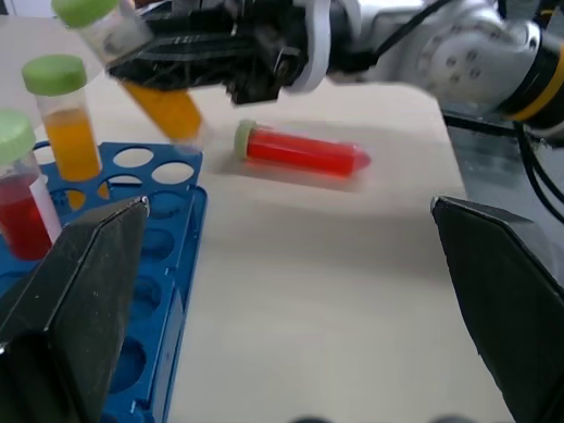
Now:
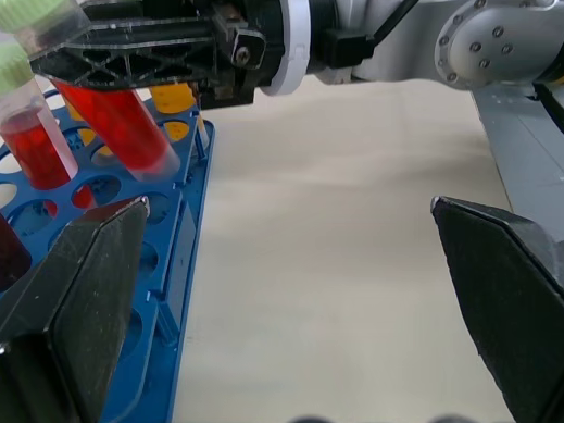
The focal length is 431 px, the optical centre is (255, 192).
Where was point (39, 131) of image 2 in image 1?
[28, 200]
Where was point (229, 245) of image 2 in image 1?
[216, 331]
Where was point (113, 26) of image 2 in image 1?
moved
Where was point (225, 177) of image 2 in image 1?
[215, 252]
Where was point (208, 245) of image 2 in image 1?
[193, 329]
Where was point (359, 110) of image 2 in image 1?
[354, 190]
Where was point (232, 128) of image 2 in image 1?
[225, 197]
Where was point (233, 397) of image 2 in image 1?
out of view
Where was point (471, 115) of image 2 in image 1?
hidden
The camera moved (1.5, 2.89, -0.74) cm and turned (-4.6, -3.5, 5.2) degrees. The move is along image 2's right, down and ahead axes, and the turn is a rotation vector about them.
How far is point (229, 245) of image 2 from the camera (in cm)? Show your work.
Match in image 1: (216, 331)
Lens distortion: small
With the camera's turn undone = (216, 331) rotated by (4.6, 3.5, -5.2) degrees = (254, 295)
Shift in y = 295 - 245 = 50 px
Pixels from centre = 295 - 192 = 103 px
Depth = (focal length * move down - pixels from centre * move ahead) / shift = (431 * 2.89 - 103 * (-0.74)) / 50 = (1245.59 - (-76.22)) / 50 = 1321.81 / 50 = 26.4 cm
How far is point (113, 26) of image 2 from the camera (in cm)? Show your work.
Match in image 1: it moved, so can't triangulate
Estimated depth: about 16.5 cm
